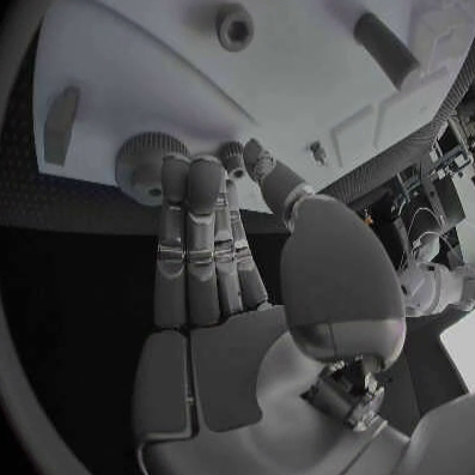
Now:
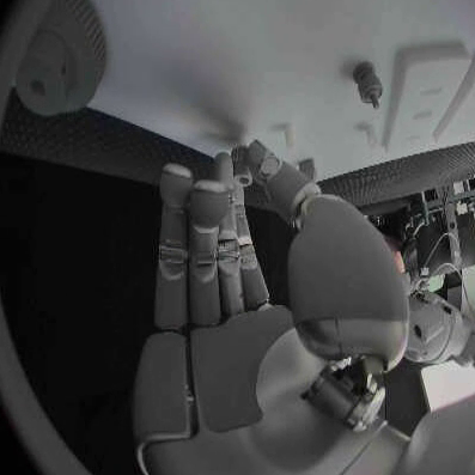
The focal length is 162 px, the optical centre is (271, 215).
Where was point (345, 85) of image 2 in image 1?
[307, 153]
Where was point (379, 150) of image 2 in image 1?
[339, 169]
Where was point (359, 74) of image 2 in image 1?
[313, 148]
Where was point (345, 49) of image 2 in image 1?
[304, 141]
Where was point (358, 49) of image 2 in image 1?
[310, 139]
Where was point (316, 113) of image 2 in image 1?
[294, 169]
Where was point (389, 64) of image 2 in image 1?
[328, 135]
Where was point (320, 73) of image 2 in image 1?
[293, 154]
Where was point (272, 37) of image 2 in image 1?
[270, 150]
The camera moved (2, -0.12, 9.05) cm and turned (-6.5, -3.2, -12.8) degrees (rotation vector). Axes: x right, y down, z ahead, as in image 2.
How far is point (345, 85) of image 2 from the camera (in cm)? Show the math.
Same point in image 1: (307, 153)
Lens distortion: too large to triangulate
Estimated depth ≈ 8.4 cm
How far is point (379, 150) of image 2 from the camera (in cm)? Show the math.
Same point in image 1: (339, 169)
Lens distortion: too large to triangulate
Estimated depth ≈ 16.5 cm
